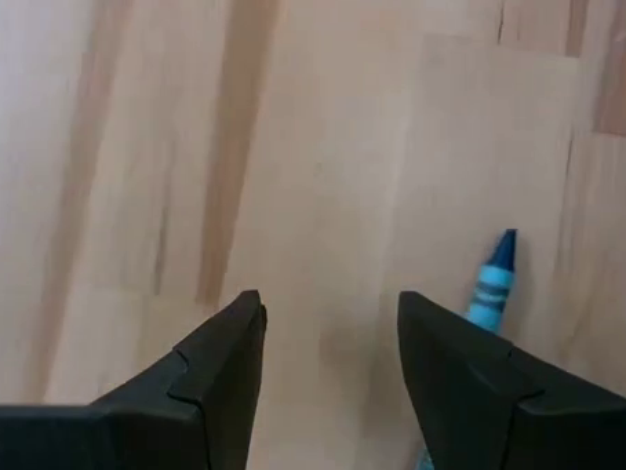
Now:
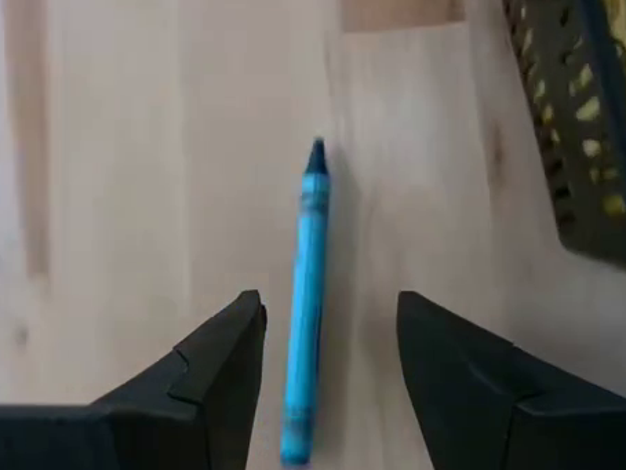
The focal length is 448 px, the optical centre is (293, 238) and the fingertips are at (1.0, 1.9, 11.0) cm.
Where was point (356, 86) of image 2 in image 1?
[593, 190]
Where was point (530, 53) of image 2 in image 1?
out of view
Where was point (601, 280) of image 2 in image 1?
out of view
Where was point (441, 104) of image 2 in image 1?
out of view
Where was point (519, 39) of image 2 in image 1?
out of view
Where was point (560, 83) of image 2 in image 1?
out of view
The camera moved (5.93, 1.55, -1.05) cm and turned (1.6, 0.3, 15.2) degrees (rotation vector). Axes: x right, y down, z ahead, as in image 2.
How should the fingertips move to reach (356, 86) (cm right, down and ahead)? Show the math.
In image 1: (593, 190)
Lens distortion: small
With the camera's turn undone = (593, 190) rotated by (-1.6, -0.3, -15.2) degrees = (567, 127)
Shift in x = 567 - 356 = 211 px
Pixels from centre = 567 - 293 = 274 px
Depth = (focal length × move right - pixels from centre × move ahead) / shift = (448 × 5.93 - 274 × (-1.05)) / 211 = (2656.64 - (-287.7)) / 211 = 2944.34 / 211 = 14.0 cm
Right of the camera = (x - centre x) × depth / focal length = (356 - 293) × 14.0 / 448 = 2.0 cm
Down from the camera = (y - centre y) × depth / focal length = (86 - 238) × 14.0 / 448 = -4.8 cm
From the fingertips = (right, down, depth) - fingertips = (2.0, -4.8, 14.0) - (1.0, 1.9, 11.0) = (1.0, -6.7, 3.0) cm
Between the fingers? no
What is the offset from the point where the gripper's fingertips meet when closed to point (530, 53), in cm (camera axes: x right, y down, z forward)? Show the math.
In image 1: out of view, so can't triangulate
Estimated depth ≈ 12.0 cm
Right of the camera = (x - centre x) × depth / focal length = (530 - 293) × 12.0 / 448 = 6.3 cm
Down from the camera = (y - centre y) × depth / focal length = (53 - 238) × 12.0 / 448 = -5.0 cm
From the fingertips = (right, down, depth) - fingertips = (6.3, -5.0, 12.0) - (1.0, 1.9, 11.0) = (5.3, -6.9, 1.0) cm
Between the fingers? no
